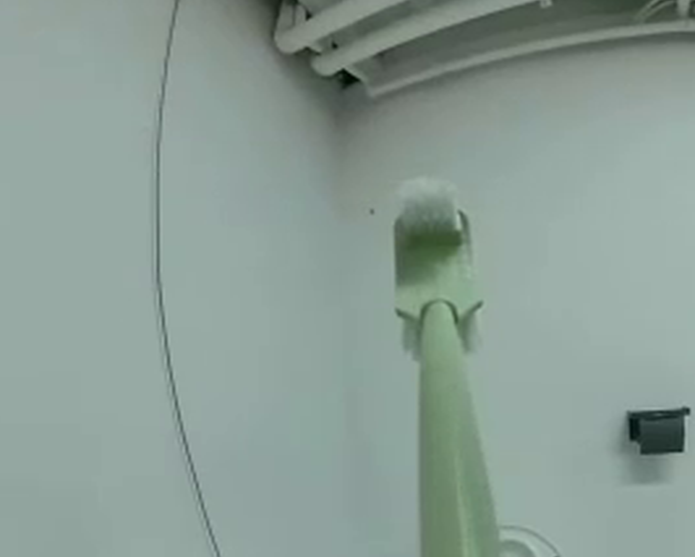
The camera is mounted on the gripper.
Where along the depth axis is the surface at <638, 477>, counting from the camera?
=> About 84.3 cm.
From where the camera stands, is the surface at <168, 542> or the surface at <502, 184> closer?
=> The closer one is the surface at <168, 542>.
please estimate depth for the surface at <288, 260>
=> The depth is 136.7 cm.
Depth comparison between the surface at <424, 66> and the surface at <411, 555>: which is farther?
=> That's the surface at <424, 66>.
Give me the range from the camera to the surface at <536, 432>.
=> Roughly 105.6 cm.
